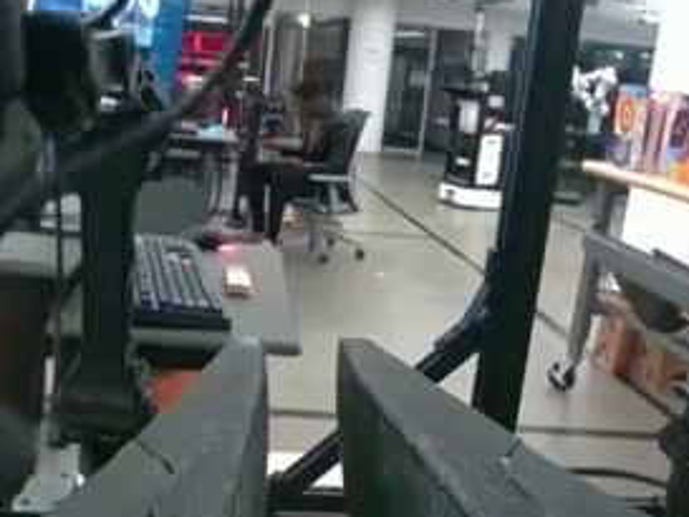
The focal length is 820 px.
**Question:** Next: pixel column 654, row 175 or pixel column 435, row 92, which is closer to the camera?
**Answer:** pixel column 654, row 175

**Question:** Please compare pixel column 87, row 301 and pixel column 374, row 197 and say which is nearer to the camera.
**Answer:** pixel column 87, row 301

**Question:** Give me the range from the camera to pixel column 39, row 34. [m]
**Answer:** 0.33 metres

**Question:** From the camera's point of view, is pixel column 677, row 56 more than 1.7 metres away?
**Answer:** yes

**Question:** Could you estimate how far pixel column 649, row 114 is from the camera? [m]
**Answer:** 3.82 metres

